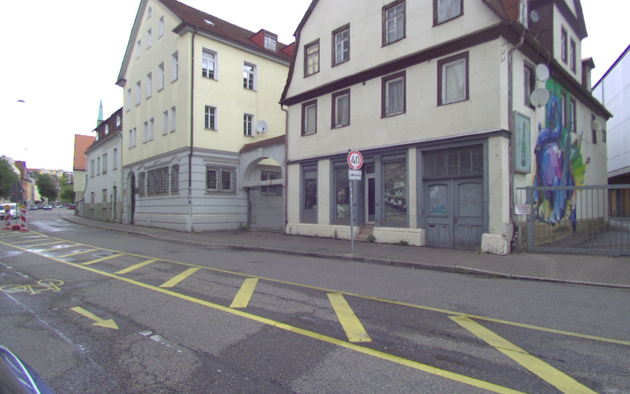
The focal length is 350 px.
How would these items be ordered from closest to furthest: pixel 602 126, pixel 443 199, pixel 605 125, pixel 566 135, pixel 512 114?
pixel 512 114 < pixel 443 199 < pixel 566 135 < pixel 602 126 < pixel 605 125

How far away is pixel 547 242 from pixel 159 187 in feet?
68.0

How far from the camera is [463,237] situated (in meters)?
11.7

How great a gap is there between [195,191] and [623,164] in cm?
4131

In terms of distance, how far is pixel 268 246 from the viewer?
507 inches

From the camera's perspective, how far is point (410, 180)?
1281 cm

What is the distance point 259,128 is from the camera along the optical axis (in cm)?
2133

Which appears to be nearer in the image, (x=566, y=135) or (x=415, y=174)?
(x=415, y=174)

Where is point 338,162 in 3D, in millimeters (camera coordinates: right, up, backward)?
(1006, 1448, -15383)

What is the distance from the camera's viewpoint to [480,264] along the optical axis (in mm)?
9022

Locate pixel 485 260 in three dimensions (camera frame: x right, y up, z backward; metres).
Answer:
(4.56, -1.65, -9.51)

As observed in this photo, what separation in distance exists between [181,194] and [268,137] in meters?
6.48

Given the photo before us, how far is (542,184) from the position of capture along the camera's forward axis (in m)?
13.0

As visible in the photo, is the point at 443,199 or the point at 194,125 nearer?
the point at 443,199

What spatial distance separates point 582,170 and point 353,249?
41.8ft

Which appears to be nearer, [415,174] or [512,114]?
[512,114]

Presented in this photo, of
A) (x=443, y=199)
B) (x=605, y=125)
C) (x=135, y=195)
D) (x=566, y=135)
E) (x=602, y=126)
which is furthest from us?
(x=135, y=195)

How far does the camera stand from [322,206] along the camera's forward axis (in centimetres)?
1591

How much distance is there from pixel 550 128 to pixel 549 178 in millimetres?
1897

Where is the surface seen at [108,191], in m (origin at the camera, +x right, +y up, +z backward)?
(-18.33, 0.47, -30.41)

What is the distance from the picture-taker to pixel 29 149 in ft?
131

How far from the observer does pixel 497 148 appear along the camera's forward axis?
10.8 m

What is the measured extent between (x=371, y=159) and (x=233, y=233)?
8.95 metres
